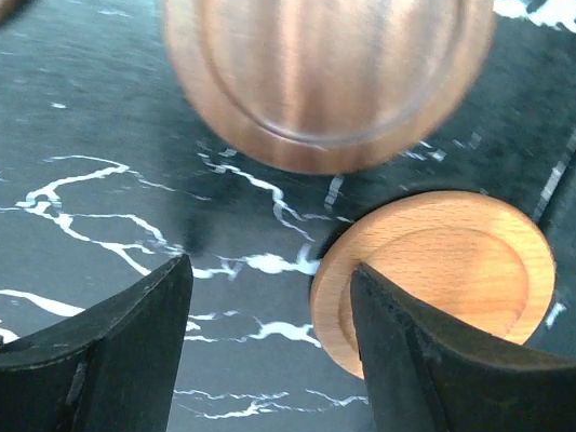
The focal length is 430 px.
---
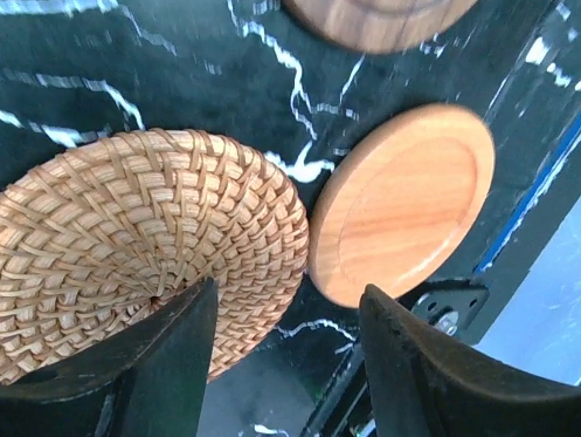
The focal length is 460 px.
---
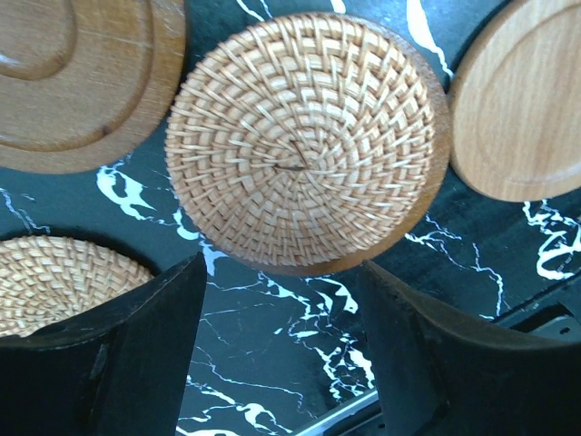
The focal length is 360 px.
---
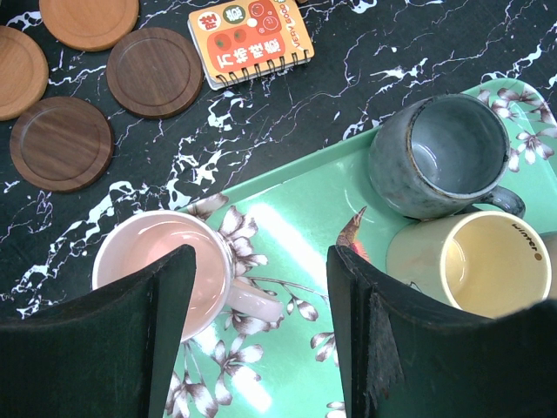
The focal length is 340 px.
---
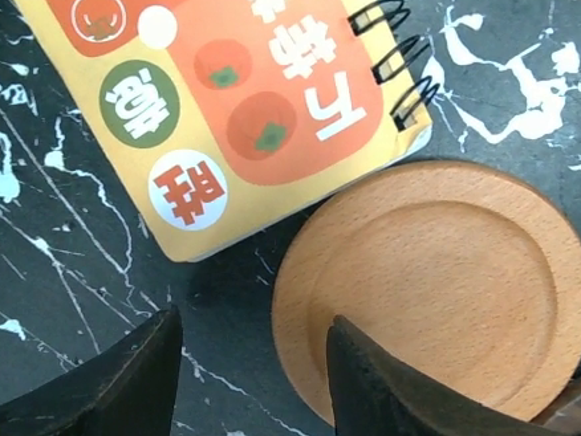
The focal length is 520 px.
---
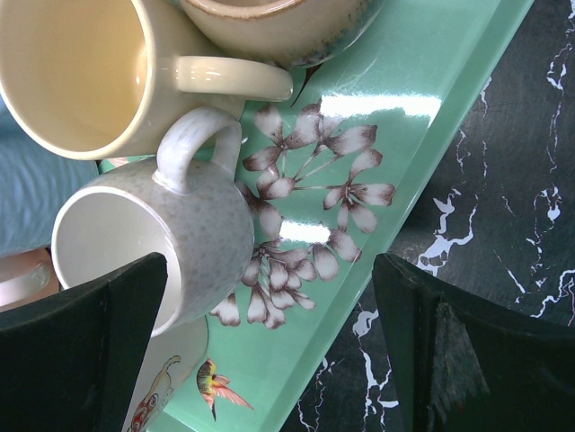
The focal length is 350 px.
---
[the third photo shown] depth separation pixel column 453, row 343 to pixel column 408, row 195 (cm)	7.8
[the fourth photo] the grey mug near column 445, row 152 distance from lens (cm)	31.3
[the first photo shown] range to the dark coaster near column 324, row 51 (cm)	11.7
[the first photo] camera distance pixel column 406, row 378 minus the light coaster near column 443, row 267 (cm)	-7.4
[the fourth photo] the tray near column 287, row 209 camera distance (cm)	32.0
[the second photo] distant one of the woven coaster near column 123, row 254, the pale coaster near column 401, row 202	pale coaster
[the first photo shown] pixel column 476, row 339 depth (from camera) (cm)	8.0
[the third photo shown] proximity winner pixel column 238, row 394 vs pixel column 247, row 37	pixel column 247, row 37
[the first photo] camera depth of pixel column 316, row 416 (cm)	20.0
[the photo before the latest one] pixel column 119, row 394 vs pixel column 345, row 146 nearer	pixel column 119, row 394
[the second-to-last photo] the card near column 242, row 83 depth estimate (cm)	13.1
